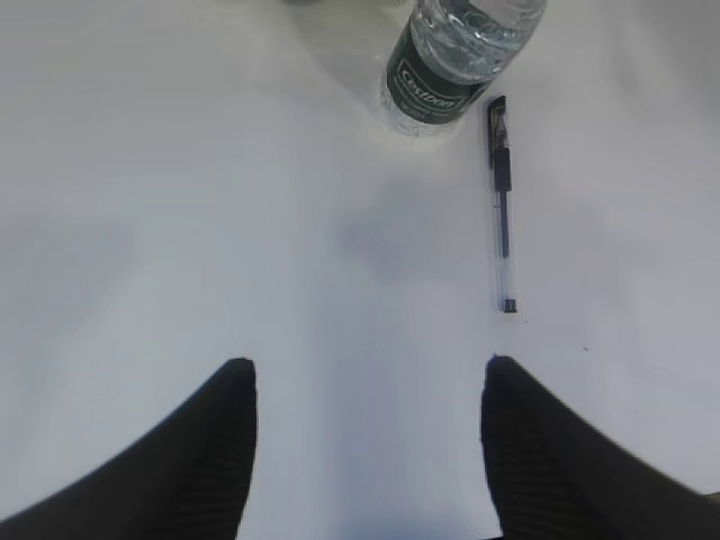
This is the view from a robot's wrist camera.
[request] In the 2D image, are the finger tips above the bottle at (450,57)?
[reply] No.
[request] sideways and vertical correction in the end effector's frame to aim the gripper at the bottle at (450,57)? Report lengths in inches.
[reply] Right 1.7 inches; up 2.5 inches.
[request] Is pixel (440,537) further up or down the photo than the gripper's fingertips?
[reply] Down.
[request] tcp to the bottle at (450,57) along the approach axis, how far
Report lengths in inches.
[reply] Roughly 8.0 inches.
